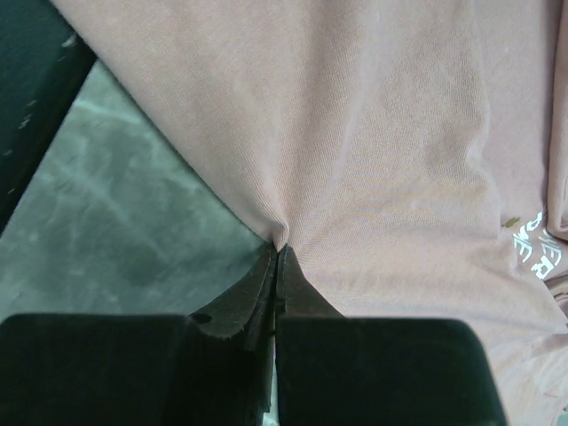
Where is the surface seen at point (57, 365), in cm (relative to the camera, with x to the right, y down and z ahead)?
(-2.1, 1.4, 3.1)

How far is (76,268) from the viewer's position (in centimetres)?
12.0

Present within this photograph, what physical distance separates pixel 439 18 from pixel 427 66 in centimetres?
1.8

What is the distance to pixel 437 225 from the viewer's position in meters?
0.180

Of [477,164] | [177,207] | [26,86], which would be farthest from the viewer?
[477,164]

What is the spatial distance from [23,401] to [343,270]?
0.147 meters

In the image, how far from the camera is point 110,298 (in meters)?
0.129

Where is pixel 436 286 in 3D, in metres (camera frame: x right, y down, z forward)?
(0.084, 0.043, 0.200)

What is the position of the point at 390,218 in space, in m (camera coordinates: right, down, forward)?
(0.048, 0.004, 0.167)

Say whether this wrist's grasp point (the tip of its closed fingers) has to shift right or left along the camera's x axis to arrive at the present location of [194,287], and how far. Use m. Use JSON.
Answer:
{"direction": "left", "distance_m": 0.034}

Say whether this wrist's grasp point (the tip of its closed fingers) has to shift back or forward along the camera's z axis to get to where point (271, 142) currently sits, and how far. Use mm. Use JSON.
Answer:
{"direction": "back", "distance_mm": 20}

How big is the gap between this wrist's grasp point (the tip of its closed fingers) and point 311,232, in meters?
0.017

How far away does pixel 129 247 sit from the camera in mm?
124

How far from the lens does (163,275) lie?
13.4cm

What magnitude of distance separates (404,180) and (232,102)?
0.285 ft

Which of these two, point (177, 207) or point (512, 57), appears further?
point (512, 57)

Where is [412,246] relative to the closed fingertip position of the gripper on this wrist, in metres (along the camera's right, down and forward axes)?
(0.068, 0.000, 0.032)

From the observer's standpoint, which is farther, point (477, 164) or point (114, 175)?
point (477, 164)

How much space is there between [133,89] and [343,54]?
0.072m

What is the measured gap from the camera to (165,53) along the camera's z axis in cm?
10.4

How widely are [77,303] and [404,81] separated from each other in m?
0.152

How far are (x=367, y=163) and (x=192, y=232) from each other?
78mm

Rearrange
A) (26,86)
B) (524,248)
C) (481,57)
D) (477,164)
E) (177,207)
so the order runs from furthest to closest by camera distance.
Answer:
(524,248)
(477,164)
(481,57)
(177,207)
(26,86)

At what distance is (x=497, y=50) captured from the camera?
0.506ft

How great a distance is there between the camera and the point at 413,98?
0.147 m

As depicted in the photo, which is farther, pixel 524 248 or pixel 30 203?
pixel 524 248

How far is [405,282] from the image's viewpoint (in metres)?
0.190
